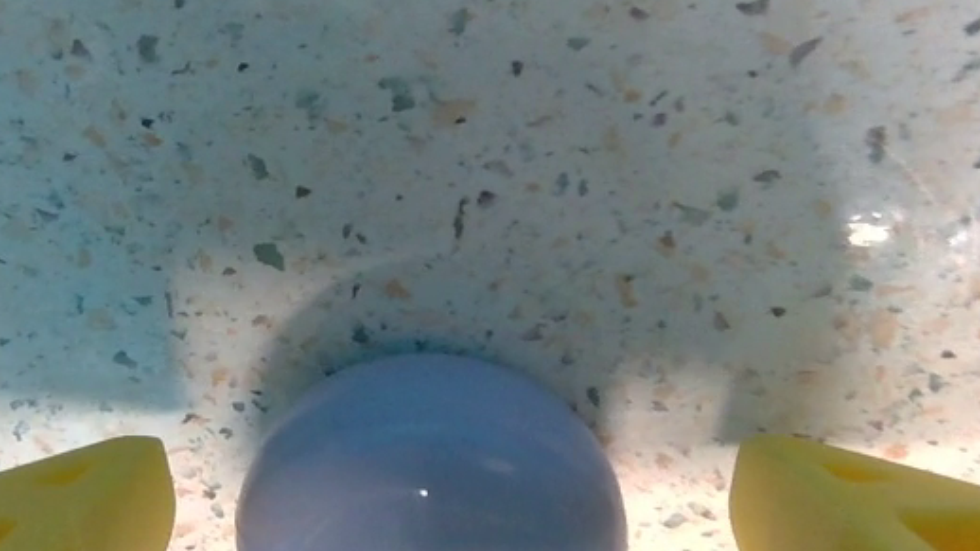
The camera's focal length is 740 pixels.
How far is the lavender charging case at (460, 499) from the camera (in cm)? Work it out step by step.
True size ≈ 4.6 cm
Endpoints: (241, 499), (621, 499)
Apparent size = 621 − 241 = 380 px
Distance from the camera = focal length × true size / apparent size = 740 × 4.6 / 380 = 9.0 cm
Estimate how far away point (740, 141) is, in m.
0.08
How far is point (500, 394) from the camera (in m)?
0.09
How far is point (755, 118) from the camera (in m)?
0.08
